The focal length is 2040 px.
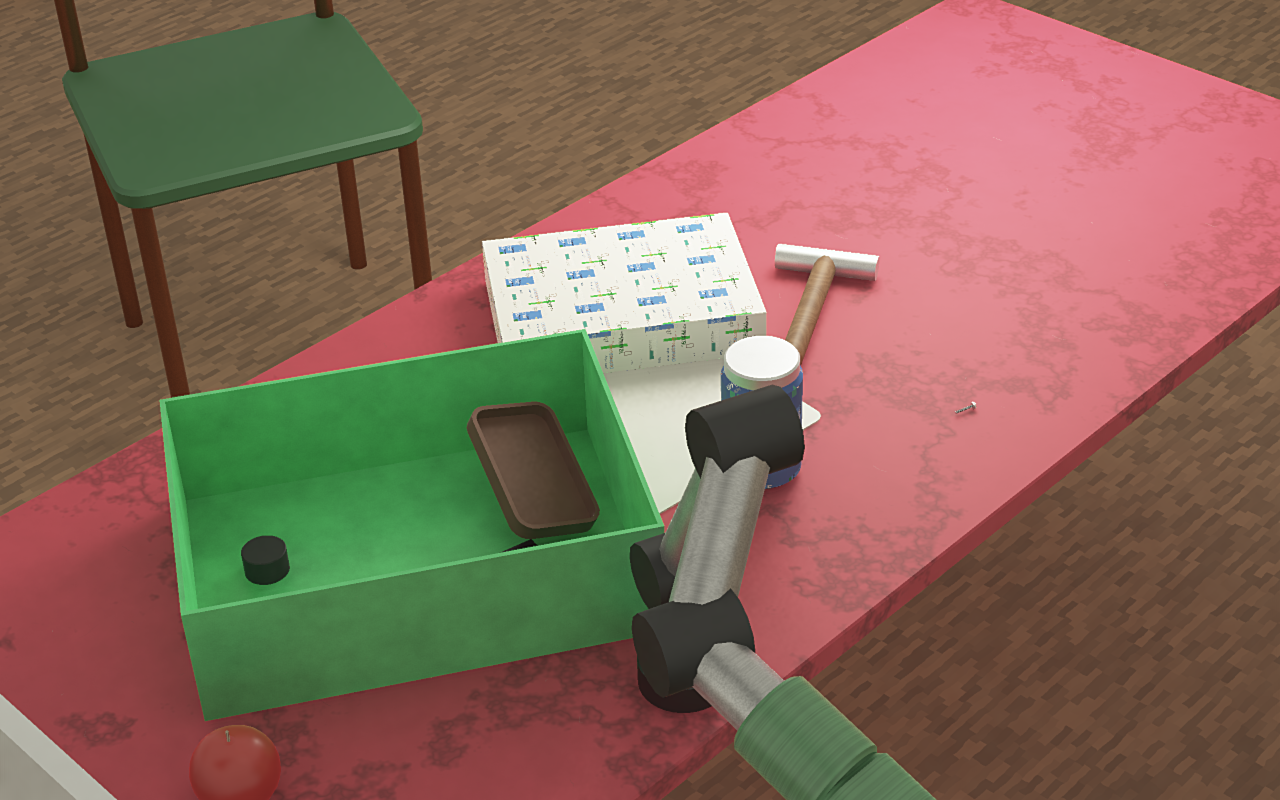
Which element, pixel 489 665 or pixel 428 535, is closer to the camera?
pixel 489 665

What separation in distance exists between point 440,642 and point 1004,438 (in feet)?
1.993

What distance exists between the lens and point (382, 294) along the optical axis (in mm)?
3350

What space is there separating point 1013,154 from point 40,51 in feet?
7.803

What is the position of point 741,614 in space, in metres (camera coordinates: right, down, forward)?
(0.068, 0.144, 1.375)

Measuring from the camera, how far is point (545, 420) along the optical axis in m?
1.941

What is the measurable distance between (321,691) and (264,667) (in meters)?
0.058

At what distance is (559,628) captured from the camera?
1.745 m

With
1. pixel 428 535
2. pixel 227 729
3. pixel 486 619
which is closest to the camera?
pixel 227 729

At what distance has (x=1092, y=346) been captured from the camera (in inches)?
82.72

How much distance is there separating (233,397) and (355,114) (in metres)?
1.083

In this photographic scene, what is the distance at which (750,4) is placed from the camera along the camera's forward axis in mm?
4158

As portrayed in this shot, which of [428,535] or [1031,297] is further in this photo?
[1031,297]

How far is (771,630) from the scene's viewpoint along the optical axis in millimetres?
1778

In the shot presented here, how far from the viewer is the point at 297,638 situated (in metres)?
1.680

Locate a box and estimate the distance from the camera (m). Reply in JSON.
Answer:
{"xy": [629, 290], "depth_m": 2.114}

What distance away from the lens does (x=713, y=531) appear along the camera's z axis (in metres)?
1.397

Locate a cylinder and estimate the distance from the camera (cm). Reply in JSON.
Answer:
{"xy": [265, 560], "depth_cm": 182.6}

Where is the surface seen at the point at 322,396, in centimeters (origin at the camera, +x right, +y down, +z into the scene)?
(-29.6, -0.3, 190.7)
